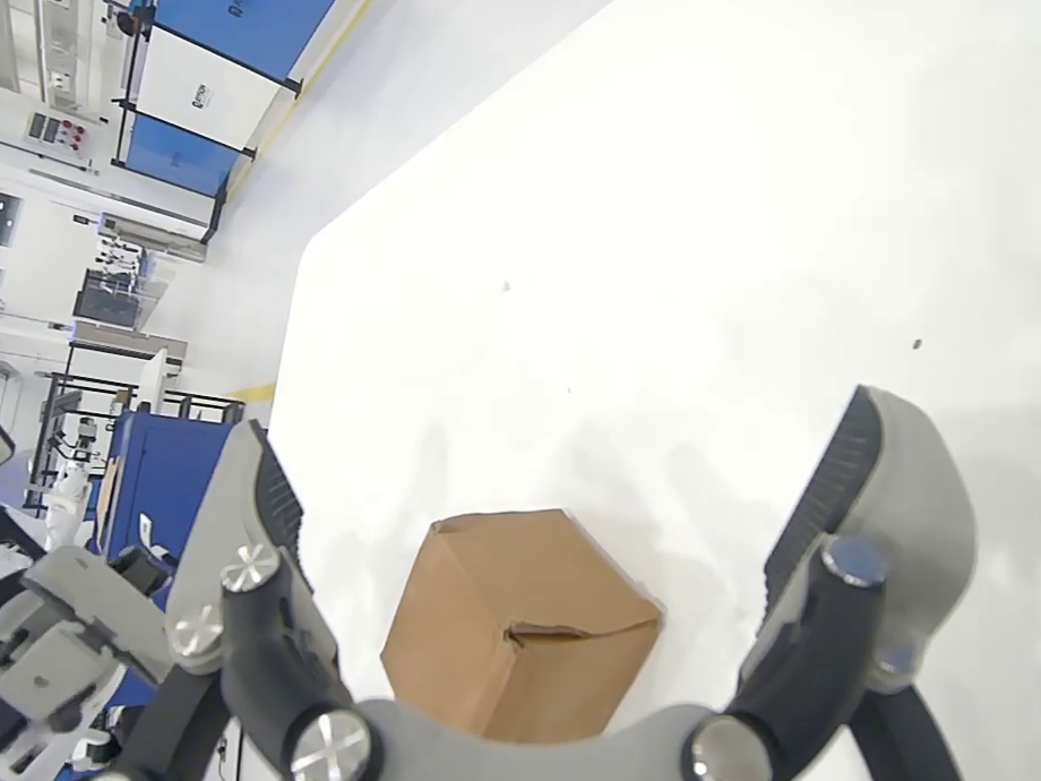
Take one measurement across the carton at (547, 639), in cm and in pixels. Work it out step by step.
Real span ≈ 11.2 cm
Endpoints: (410, 570), (633, 682)
Span in pixels = √((633 - 410)² + (682 - 570)²) = 250 px
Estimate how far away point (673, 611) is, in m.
0.238
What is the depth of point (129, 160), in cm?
505.9
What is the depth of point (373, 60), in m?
3.060
